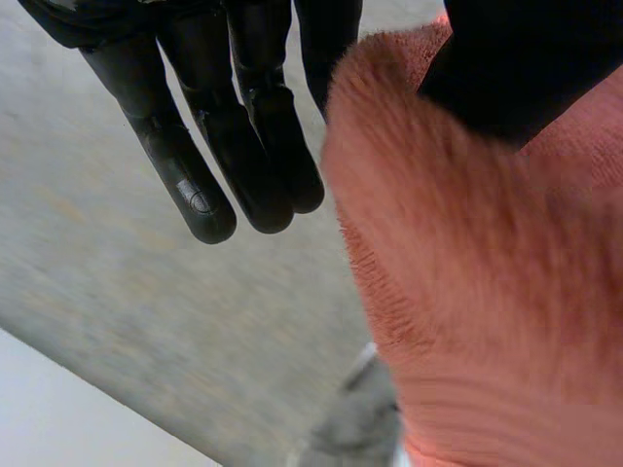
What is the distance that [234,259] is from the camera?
693 millimetres

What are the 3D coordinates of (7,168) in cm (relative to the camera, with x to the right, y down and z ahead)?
(-50.8, -11.3, 63.0)

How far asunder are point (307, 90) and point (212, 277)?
38.5 centimetres

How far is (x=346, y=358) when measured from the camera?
728mm

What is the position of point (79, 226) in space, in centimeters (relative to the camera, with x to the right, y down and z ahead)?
(-39.9, -1.8, 65.0)

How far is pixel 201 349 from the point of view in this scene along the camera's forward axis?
686 millimetres

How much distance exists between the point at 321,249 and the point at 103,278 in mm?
387

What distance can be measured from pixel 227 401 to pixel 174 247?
29.6cm

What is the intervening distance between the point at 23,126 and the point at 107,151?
0.445 feet

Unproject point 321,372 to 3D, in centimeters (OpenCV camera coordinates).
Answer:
(1.7, 25.6, 72.1)

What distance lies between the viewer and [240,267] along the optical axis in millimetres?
695

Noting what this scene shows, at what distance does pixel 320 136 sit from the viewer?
71.5cm

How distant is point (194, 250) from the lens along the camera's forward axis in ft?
2.235

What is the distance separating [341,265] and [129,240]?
0.380m

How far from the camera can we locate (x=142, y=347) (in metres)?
0.671

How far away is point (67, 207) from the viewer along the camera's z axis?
2.120 feet

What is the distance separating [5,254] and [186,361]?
35.0cm

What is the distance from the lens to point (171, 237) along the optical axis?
675 millimetres
